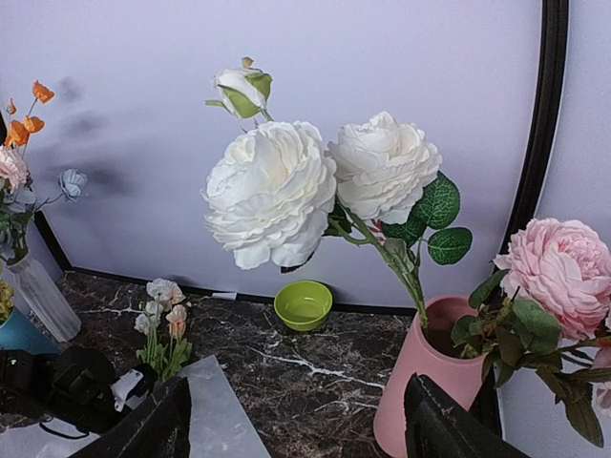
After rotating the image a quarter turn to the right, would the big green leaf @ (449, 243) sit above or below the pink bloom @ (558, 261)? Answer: Above.
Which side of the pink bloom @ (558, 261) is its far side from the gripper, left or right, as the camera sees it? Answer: Right.
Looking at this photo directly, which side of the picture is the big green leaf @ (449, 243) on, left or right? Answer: Right.
